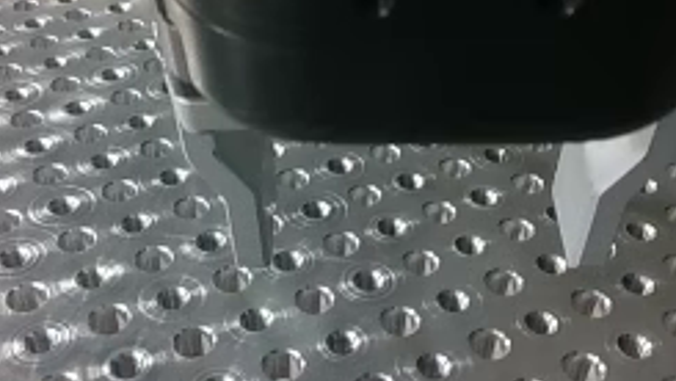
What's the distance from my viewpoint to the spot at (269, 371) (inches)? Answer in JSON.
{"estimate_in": 6.9}
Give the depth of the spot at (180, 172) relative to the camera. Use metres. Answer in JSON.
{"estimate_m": 0.225}
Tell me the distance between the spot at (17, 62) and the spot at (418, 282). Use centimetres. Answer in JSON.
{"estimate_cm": 15.1}
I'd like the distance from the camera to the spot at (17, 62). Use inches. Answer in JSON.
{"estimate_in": 10.4}
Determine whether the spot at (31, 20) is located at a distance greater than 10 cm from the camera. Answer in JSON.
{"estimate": true}
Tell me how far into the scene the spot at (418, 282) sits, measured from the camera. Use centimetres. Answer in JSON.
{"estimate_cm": 19.3}
